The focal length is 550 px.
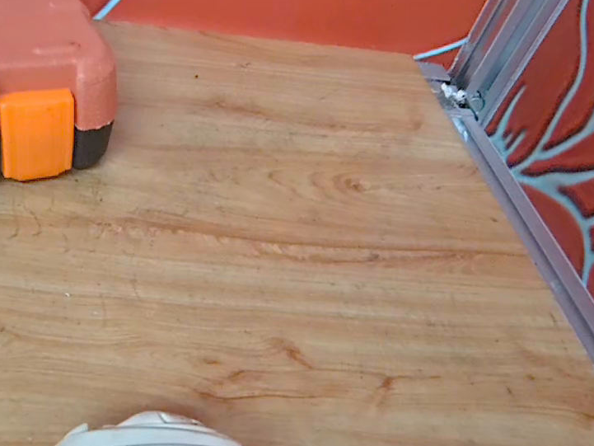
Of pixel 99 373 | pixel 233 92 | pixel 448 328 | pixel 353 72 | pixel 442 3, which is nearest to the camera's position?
pixel 99 373

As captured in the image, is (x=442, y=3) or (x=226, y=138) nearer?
(x=226, y=138)

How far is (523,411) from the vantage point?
263 millimetres

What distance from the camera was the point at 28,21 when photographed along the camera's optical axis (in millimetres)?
250

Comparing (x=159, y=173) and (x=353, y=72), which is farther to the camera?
(x=353, y=72)

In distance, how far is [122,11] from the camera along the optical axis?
440 mm

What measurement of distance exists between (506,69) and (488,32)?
0.03 m

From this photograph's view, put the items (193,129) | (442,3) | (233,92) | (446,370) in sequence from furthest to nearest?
(442,3), (233,92), (193,129), (446,370)

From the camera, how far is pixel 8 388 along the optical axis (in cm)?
17.8

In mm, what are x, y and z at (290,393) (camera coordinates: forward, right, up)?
(224, -3, -63)

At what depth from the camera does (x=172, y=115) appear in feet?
1.11

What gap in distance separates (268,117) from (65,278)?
0.592ft

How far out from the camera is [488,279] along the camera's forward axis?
31.9 centimetres

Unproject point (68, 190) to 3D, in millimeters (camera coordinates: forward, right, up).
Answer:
(262, -112, 17)

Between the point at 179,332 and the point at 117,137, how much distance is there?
129mm

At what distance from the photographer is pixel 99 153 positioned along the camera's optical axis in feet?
0.88

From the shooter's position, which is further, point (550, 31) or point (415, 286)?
point (550, 31)

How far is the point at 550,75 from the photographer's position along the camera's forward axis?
49.5 cm

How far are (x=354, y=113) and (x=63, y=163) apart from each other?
20.5 cm

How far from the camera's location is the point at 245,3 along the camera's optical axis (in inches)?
18.68

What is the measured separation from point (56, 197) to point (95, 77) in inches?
2.22

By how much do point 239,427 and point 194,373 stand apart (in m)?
0.03

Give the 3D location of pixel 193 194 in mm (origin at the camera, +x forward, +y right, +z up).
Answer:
(292, -55, 14)
